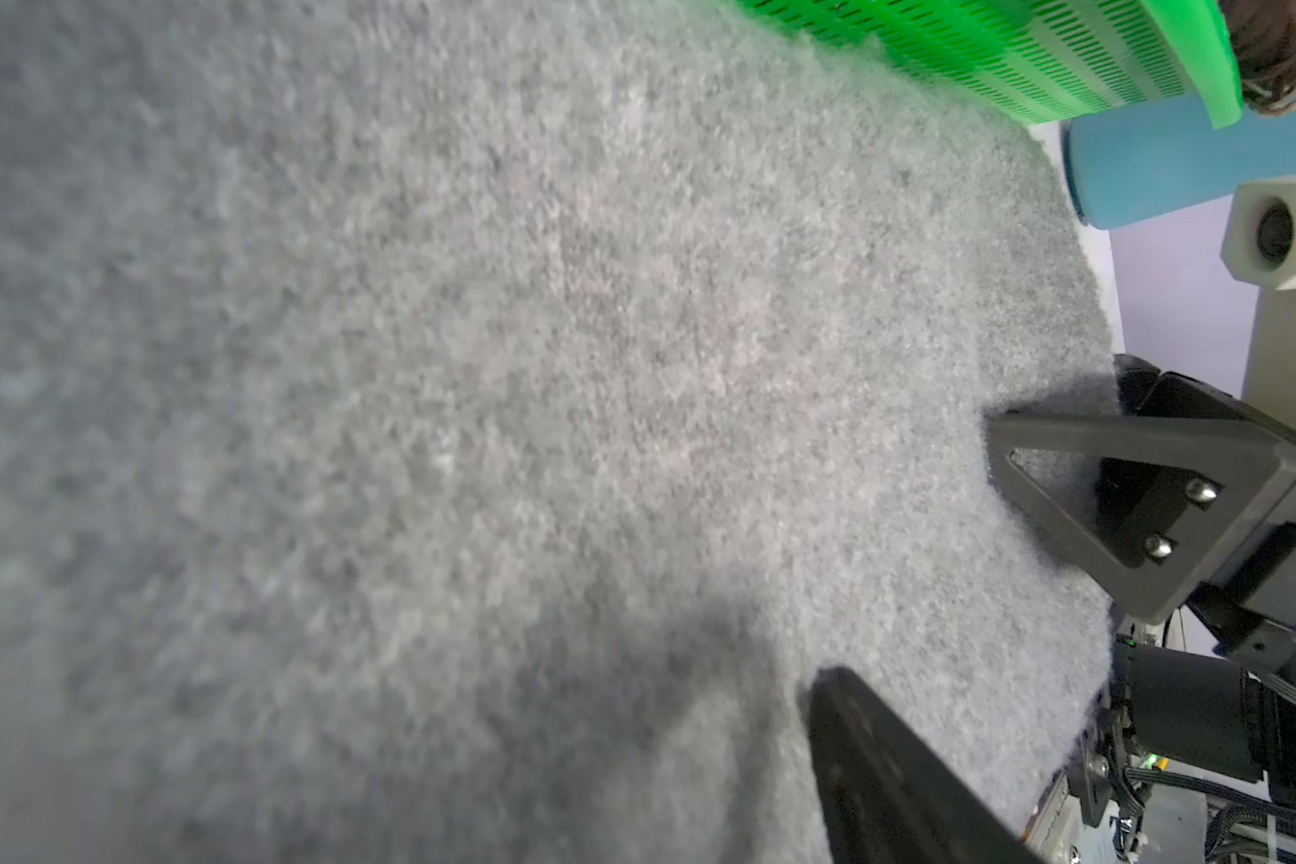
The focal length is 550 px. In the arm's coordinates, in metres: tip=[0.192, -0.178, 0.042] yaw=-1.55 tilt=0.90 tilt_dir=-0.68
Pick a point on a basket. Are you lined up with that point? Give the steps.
Basket: pixel (1052, 6)
Where the gripper would land if lowered vertically: (601, 685)
Error right in the picture ≈ 0.100 m
Error up in the picture ≈ 0.147 m
Picture right, in the arm's axes = (cos(yaw), sin(yaw)) = (cos(-1.55), sin(-1.55)) = (0.021, -1.000)
Picture up, in the arm's axes = (-sin(yaw), cos(yaw)) = (1.000, 0.021)
Move = error right × picture right + error up × picture up = 0.100 × (0.021, -1.000) + 0.147 × (1.000, 0.021) = (0.149, -0.097) m
New position = tip + move = (0.192, -0.178) + (0.149, -0.097) = (0.341, -0.275) m
Length of the move = √(0.149² + (-0.097)²) = 0.178 m
Lined up (within 0.02 m)? 0.178 ≥ 0.02, so no
